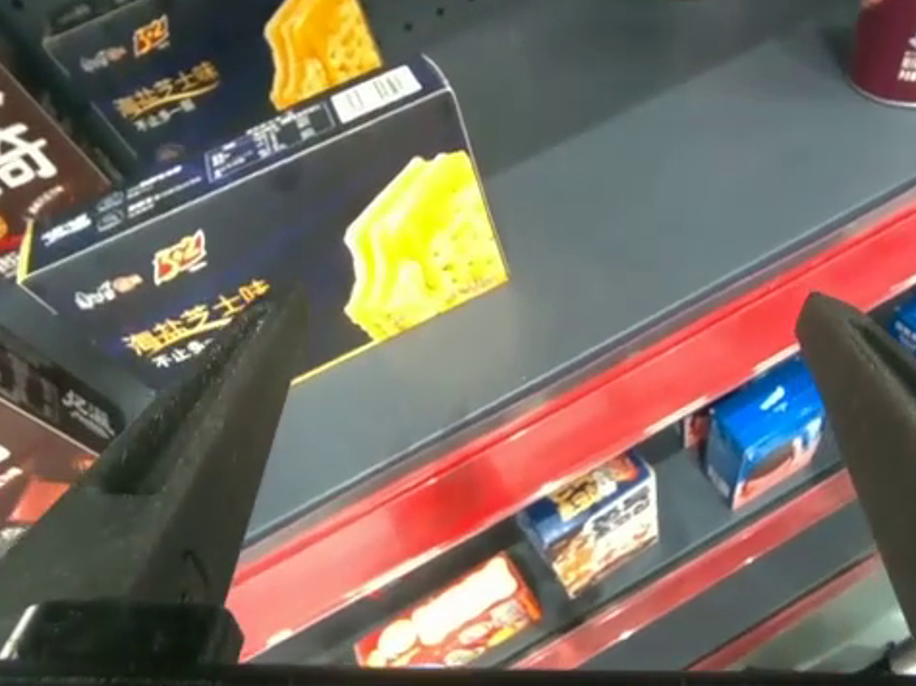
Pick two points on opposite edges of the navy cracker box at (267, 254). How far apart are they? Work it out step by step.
Real span ≈ 15.7 cm
Edges: (87, 333), (471, 165)
Apparent span = √((471 − 87)² + (333 − 165)²) = 419 px
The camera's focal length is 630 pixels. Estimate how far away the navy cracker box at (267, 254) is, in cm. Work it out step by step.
Depth = focal length × real span ÷ apparent span = 630 × 15.7 ÷ 419 = 23.6 cm
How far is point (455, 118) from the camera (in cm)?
23.3
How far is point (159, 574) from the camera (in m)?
0.073
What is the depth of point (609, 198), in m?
0.326
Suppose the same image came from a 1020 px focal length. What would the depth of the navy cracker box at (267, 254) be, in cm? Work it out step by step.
Depth = focal length × real span ÷ apparent span = 1020 × 15.7 ÷ 419 = 38.2 cm
